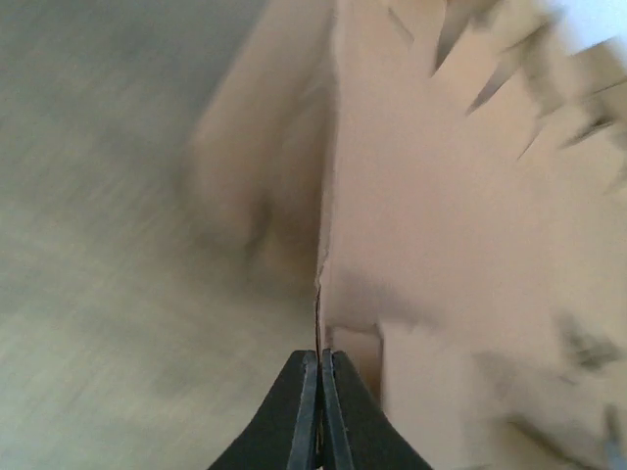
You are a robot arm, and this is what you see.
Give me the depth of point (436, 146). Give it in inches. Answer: approximately 12.4 in
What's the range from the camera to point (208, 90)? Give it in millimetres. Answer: approximately 249 mm
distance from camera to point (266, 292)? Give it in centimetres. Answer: approximately 25.2 cm
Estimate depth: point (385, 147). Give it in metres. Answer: approximately 0.290 m
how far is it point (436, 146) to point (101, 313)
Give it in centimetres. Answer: approximately 26.8 cm
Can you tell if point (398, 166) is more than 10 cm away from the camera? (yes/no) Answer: yes
